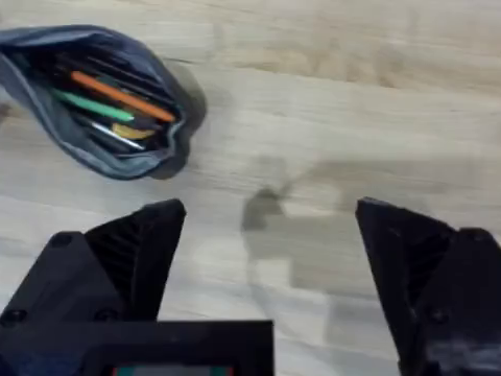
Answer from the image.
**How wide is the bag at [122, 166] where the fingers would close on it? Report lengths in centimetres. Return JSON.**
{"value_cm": 11}

